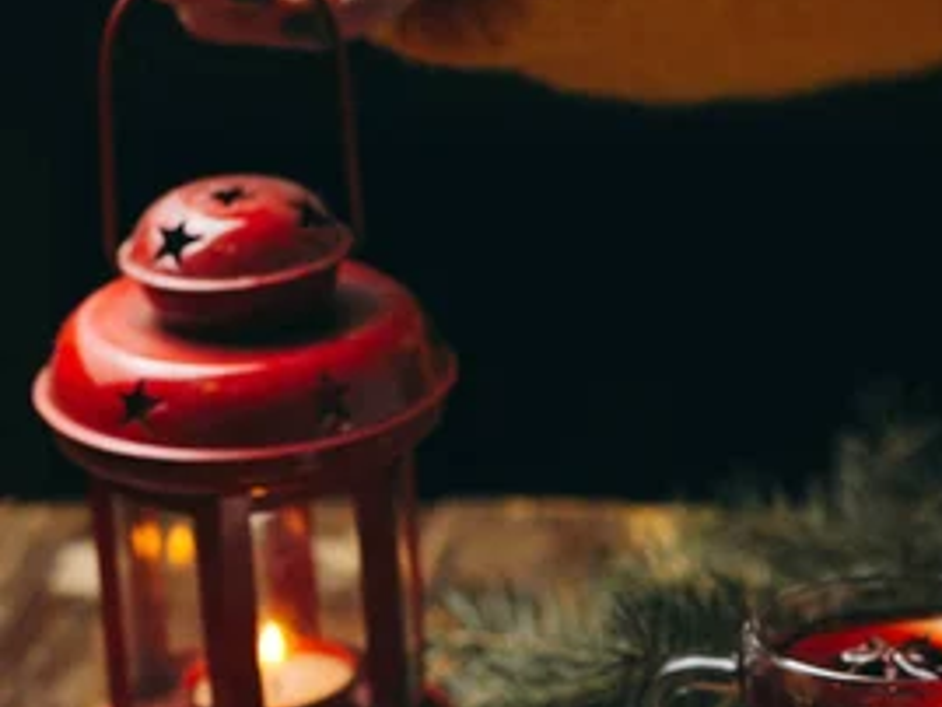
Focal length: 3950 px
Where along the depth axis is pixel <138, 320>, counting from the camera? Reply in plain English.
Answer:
Roughly 94.2 cm.
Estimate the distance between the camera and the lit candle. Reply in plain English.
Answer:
Depth: 97.3 cm.
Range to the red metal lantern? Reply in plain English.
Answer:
92.2 cm, roughly.
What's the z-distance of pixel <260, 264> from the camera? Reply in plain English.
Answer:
About 92.5 cm from the camera.
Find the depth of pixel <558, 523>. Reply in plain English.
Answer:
Looks like 125.2 cm.
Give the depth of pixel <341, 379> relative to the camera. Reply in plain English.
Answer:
The camera is 92.9 cm from pixel <341, 379>.
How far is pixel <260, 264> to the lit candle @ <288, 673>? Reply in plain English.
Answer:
approx 10.9 cm
